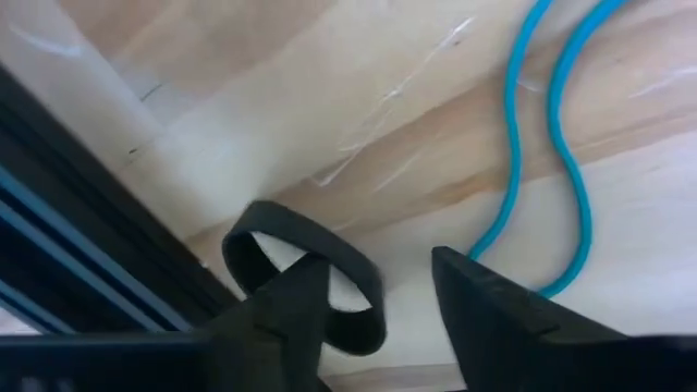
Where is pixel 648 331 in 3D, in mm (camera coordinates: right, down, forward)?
(93, 41, 109)

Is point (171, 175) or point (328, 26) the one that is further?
point (171, 175)

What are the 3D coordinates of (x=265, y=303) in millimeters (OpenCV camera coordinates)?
(-17, 20, 68)

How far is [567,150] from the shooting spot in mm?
81

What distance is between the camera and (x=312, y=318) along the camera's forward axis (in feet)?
0.25

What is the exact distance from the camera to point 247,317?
6.3cm

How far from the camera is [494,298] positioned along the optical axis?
0.07 m

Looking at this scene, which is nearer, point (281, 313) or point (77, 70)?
point (281, 313)

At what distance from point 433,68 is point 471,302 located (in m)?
0.05

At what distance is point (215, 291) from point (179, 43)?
0.09 meters

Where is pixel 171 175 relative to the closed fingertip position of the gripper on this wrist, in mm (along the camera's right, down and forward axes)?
(-67, -27, 2)

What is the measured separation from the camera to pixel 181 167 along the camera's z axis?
109 millimetres

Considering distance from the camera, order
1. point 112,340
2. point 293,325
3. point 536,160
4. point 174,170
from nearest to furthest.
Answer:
point 112,340 < point 293,325 < point 536,160 < point 174,170

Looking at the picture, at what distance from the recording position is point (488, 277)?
0.267 ft

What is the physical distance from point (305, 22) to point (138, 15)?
41mm

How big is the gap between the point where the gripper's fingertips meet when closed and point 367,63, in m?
0.06

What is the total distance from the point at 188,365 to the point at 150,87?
3.30 inches

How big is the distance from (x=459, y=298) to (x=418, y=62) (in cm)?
5.6

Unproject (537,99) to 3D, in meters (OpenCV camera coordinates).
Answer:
(0.041, -0.022, 0.077)

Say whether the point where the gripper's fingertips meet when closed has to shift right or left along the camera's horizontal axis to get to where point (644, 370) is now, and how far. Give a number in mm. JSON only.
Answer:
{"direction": "right", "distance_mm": 22}

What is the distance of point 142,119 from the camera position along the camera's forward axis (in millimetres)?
101

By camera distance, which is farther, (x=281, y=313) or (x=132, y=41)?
(x=132, y=41)

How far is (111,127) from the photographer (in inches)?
4.13

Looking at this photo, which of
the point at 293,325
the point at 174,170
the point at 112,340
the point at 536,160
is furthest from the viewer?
the point at 174,170

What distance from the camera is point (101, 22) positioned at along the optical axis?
8.6cm

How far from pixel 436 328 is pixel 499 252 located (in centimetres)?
4.2
